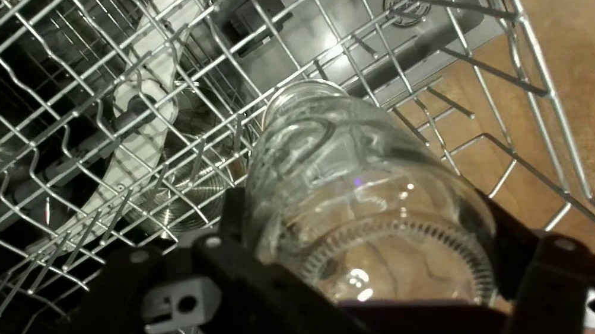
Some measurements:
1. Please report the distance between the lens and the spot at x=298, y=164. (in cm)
14.3 cm
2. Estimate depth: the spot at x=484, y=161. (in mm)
1132 mm
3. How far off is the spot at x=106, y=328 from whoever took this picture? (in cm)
8.4 cm
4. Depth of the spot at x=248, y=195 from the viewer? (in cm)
15.0 cm
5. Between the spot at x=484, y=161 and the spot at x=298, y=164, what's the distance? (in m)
1.096 m
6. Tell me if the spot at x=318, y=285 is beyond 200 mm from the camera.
Nope
